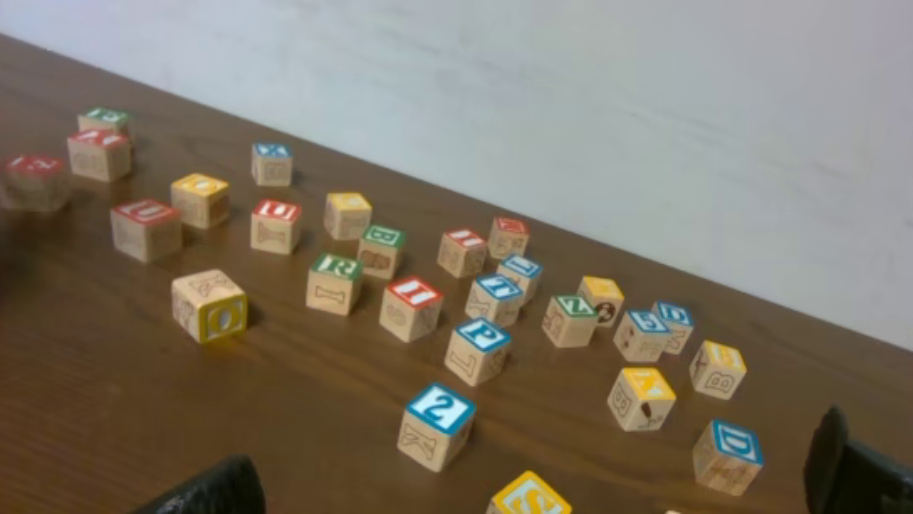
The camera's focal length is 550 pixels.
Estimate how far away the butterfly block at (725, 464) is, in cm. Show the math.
Physical span ≈ 4.1 cm
Edge pixels: (717, 490), (738, 428)
Apparent span = √((738 − 717)² + (490 − 428)²) = 65 px
Distance = focal length × physical span ÷ apparent span = 550 × 4.1 ÷ 65 = 34.7 cm
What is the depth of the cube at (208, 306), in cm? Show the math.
Physical span ≈ 4.3 cm
Edge pixels: (173, 315), (246, 297)
Apparent span = √((246 − 173)² + (315 − 297)²) = 75 px
Distance = focal length × physical span ÷ apparent span = 550 × 4.3 ÷ 75 = 31.5 cm
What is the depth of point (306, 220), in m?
0.477
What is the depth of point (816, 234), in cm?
56.9
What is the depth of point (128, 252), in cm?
37.0
